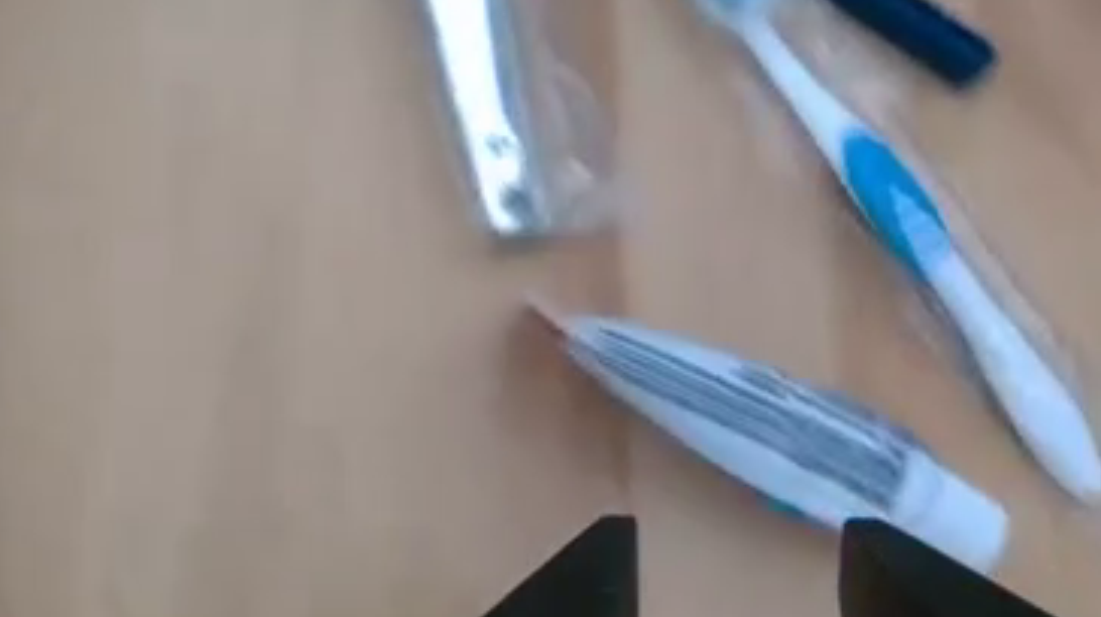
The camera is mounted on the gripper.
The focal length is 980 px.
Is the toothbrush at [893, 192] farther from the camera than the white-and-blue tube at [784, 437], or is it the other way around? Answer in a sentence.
Of the toothbrush at [893, 192] and the white-and-blue tube at [784, 437], the more distant from the viewpoint is the toothbrush.
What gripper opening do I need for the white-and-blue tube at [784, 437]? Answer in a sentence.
A gripper closing on the white-and-blue tube at [784, 437] needs an opening of about 2.0 centimetres.
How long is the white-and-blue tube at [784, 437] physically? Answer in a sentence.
The overall length of the white-and-blue tube at [784, 437] works out to 9.9 centimetres.
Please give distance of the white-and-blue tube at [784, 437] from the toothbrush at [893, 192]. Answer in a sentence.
From the white-and-blue tube at [784, 437] to the toothbrush at [893, 192] it is 6.5 centimetres.
